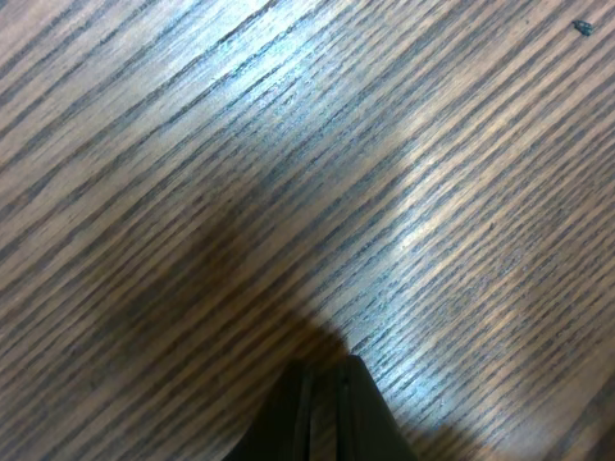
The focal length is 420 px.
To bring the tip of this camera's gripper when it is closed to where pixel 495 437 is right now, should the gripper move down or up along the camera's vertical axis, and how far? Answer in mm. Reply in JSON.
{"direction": "down", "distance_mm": 19}

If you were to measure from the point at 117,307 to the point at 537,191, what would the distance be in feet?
0.324

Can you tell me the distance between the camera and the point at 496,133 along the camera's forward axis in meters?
0.093

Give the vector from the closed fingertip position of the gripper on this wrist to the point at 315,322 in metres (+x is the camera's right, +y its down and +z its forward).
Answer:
(0.001, -0.013, 0.000)

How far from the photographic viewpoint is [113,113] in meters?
0.085

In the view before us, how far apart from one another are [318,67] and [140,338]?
7.0 centimetres

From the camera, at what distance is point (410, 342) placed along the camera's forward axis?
9.9 centimetres

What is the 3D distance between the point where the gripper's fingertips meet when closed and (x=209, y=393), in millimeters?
24

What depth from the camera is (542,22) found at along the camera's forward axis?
0.091m

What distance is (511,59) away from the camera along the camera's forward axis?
0.091 m

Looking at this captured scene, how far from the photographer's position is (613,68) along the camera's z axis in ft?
0.308

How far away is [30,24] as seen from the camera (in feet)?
0.267

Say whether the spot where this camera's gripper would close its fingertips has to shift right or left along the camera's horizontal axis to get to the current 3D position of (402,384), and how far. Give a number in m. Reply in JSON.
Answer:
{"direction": "right", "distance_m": 0.022}

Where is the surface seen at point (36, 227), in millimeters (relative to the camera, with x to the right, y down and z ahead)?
(-56, -1, 87)

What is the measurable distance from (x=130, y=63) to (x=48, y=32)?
16 mm

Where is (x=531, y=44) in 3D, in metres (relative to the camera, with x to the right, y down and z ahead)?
(0.050, -0.042, 0.091)

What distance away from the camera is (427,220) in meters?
0.095

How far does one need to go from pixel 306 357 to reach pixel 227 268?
0.028 m

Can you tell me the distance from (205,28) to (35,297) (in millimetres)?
66

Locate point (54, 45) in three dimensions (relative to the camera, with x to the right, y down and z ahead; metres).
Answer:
(-0.050, -0.036, 0.082)

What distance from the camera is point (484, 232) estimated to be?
0.096m

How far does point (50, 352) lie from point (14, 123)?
0.048 m
